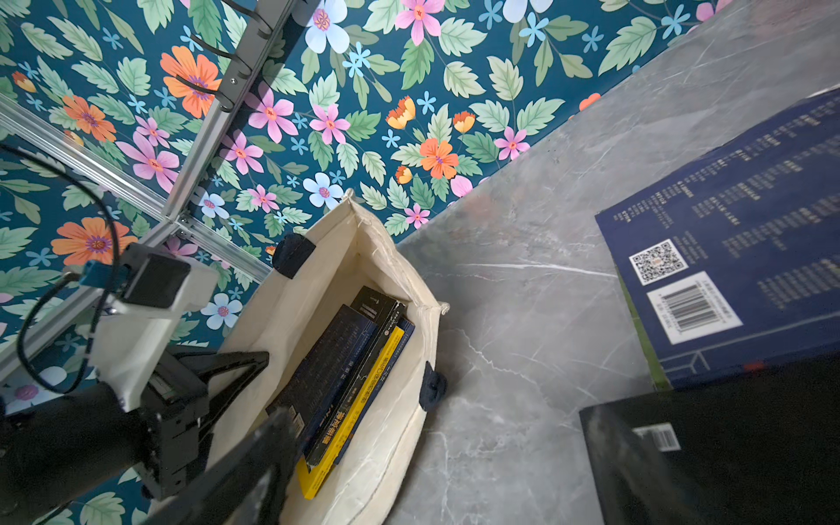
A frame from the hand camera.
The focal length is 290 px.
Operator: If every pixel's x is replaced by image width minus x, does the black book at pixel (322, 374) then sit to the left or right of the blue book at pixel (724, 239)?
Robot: Right.
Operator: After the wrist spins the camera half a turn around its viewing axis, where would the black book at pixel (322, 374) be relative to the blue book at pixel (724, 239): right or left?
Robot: Right.
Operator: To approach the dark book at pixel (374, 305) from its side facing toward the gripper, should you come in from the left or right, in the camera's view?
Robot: Right.
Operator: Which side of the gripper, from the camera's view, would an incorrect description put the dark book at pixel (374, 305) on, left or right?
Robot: Right.
